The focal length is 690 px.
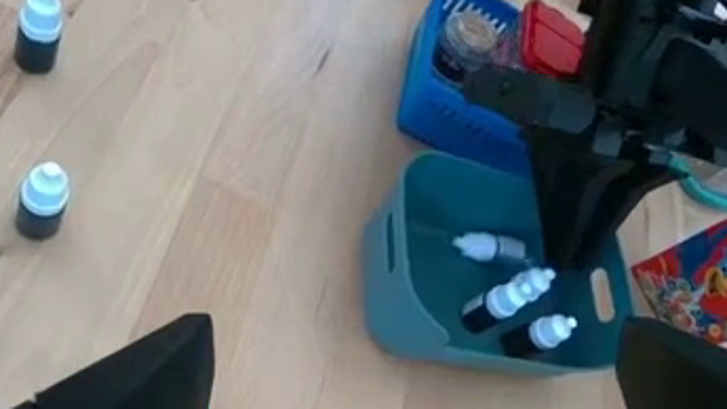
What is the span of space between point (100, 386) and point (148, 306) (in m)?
0.246

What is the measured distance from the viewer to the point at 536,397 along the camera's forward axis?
402 millimetres

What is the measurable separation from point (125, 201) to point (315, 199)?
0.106m

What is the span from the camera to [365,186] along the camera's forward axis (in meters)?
0.413

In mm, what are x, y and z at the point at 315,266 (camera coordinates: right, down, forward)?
(-26, 34, 368)

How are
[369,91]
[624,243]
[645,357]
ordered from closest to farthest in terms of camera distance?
[645,357]
[369,91]
[624,243]

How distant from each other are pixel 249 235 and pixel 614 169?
19.2 centimetres

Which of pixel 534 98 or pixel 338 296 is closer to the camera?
pixel 534 98

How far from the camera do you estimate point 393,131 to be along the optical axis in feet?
1.471

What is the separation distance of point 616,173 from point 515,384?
13.5 centimetres

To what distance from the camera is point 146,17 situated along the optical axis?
1.284ft

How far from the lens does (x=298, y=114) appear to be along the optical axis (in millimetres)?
414

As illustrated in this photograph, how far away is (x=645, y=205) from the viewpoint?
1.818 ft

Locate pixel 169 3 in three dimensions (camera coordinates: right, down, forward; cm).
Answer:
(-11.4, -11.8, 40.5)

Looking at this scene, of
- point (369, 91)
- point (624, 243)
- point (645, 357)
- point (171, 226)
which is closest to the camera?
point (645, 357)

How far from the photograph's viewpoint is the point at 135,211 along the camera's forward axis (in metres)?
0.331

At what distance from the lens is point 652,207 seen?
558 mm

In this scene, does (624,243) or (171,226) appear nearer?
(171,226)

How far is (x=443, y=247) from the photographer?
41.2 centimetres

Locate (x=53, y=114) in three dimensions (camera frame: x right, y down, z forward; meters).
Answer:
(-0.151, -0.044, 0.334)

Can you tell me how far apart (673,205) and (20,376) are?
1.655 feet

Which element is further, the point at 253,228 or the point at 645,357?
the point at 253,228

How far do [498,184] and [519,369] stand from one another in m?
0.105
